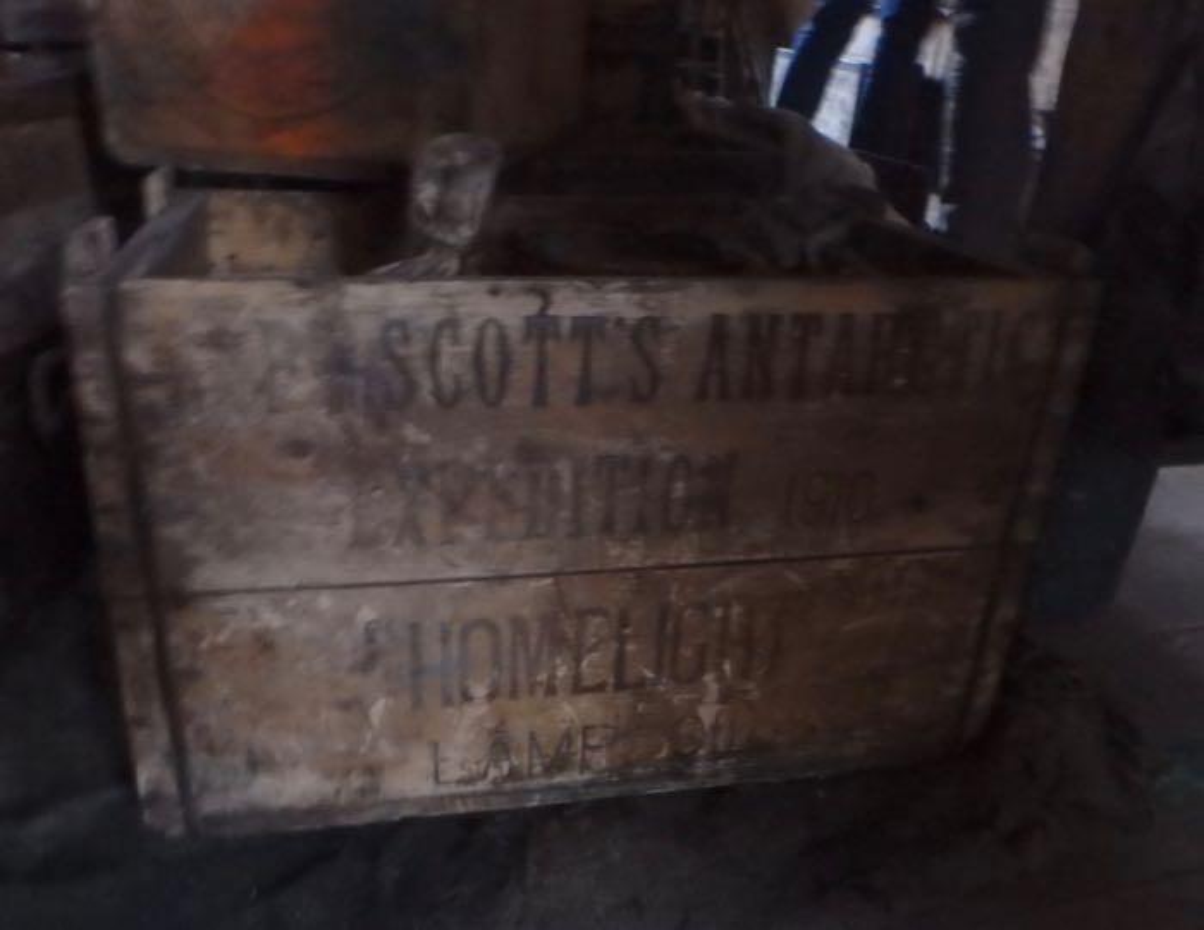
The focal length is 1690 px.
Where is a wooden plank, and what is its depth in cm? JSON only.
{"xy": [575, 425], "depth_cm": 93.3}
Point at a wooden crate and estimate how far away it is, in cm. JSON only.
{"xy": [549, 516], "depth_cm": 95.5}
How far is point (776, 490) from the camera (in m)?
0.978
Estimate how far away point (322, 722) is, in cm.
98.9
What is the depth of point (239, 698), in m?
0.972
